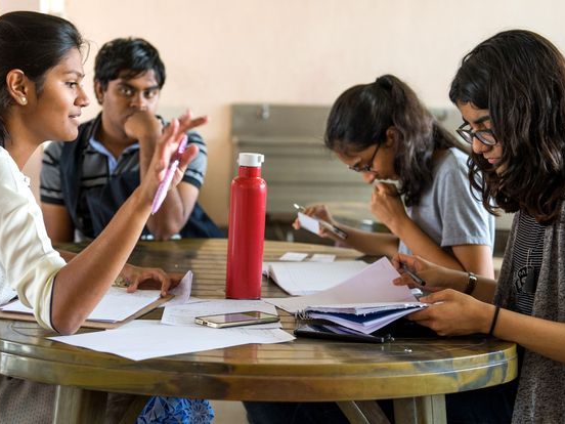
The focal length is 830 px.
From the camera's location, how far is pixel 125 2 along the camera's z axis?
536 centimetres

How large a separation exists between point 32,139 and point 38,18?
0.71ft

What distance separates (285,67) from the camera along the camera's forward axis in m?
5.54

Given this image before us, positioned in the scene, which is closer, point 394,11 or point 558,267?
point 558,267

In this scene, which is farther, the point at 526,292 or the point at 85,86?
the point at 85,86

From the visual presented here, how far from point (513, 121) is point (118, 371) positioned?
2.45ft

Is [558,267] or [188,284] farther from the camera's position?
[188,284]

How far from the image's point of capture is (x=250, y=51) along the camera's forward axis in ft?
18.0

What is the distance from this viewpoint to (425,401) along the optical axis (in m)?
1.16

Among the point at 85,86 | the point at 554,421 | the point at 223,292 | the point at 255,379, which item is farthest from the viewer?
the point at 85,86

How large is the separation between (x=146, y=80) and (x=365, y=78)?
3.13m

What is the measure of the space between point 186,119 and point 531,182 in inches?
22.8

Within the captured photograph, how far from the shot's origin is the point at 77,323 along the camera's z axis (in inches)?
46.9

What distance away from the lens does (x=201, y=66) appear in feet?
18.0

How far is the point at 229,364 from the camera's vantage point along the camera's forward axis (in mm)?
1059

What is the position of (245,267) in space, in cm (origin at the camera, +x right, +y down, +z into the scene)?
(-7, 10, 153)

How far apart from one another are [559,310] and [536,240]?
163 millimetres

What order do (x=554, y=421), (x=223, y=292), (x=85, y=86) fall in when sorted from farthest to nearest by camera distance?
(x=85, y=86)
(x=223, y=292)
(x=554, y=421)

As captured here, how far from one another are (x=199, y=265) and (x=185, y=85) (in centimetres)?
371

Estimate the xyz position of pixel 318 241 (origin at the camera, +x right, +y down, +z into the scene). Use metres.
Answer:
(0.21, 0.17, 4.74)

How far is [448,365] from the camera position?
3.75 ft

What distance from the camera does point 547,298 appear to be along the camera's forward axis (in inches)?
53.7

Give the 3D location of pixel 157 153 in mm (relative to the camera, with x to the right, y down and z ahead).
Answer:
(-182, -86, 1198)
